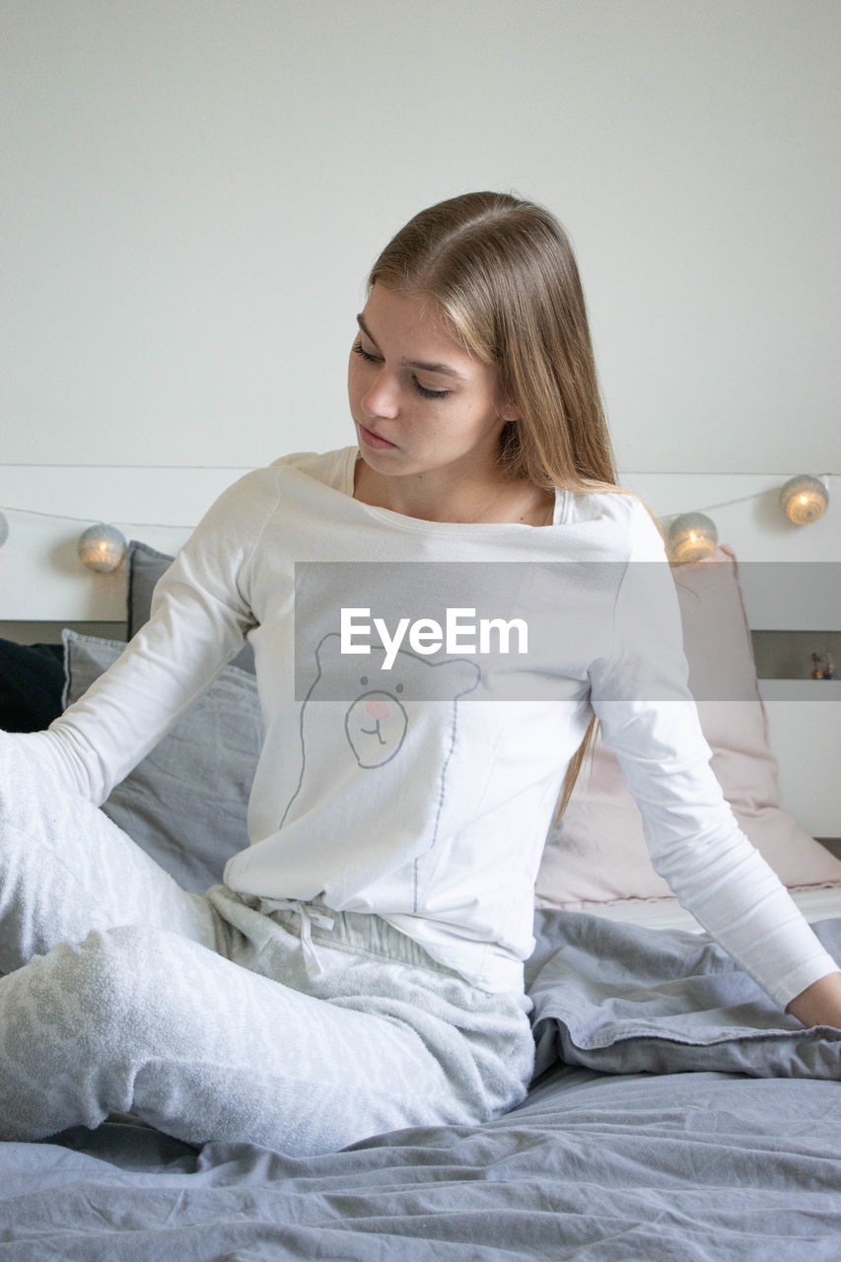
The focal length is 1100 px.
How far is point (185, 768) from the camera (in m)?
1.450
